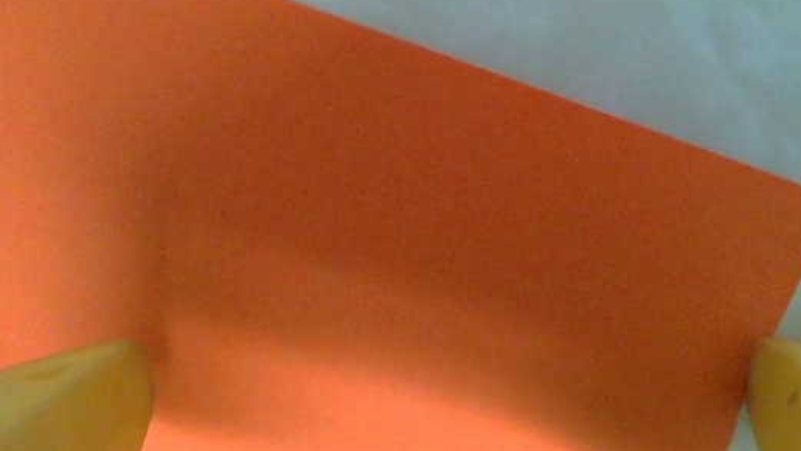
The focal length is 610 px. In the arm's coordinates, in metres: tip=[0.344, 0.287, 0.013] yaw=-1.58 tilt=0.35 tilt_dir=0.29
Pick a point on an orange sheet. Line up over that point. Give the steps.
Orange sheet: at (409, 279)
Where the gripper would land: (449, 360)
Offset right in the picture ≈ -0.006 m
Offset up in the picture ≈ 0.014 m
Picture right, in the arm's axes = (cos(yaw), sin(yaw)) = (cos(-1.58), sin(-1.58)) = (-0.009, -1.000)
Picture up, in the arm's axes = (-sin(yaw), cos(yaw)) = (1.000, -0.009)
Move = offset right × picture right + offset up × picture up = -0.006 × (-0.009, -1.000) + 0.014 × (1.000, -0.009) = (0.014, 0.006) m
Goal = tip + move = (0.344, 0.287) + (0.014, 0.006) = (0.358, 0.293) m
Distance to move = √(0.014² + 0.006²) = 0.015 m
Lined up already (within 0.02 m)? 0.015 < 0.02, so yes
